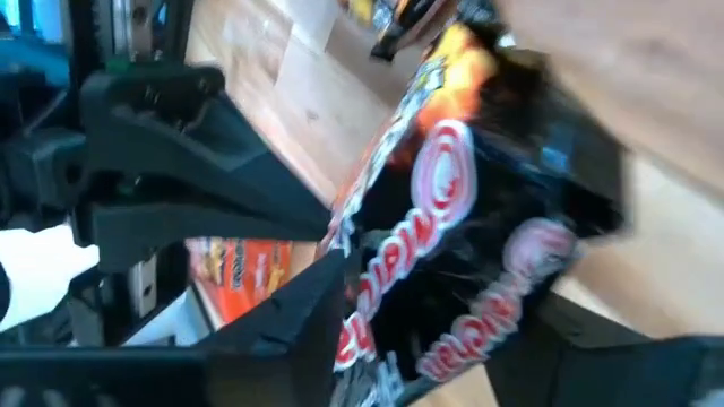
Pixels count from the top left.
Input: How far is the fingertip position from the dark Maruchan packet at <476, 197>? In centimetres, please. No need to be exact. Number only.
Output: 5
